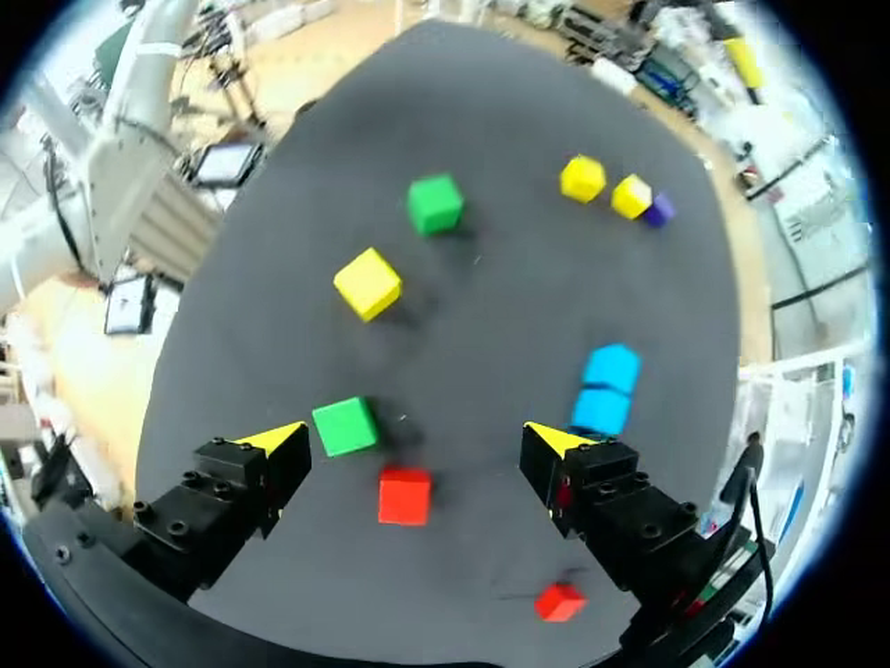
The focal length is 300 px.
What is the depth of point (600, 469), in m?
0.061
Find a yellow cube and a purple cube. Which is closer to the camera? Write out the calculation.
Yellow cube: pixel (369, 284), depth ≈ 17.5 cm
Purple cube: pixel (659, 212), depth ≈ 23.6 cm
Compare the depths: 17.5 < 23.6
Closer to the camera: yellow cube
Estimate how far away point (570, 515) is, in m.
0.061
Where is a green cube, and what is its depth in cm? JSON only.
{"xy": [344, 423], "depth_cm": 15.9}
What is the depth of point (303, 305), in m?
0.200
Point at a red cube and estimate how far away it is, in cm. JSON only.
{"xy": [406, 487], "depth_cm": 15.4}
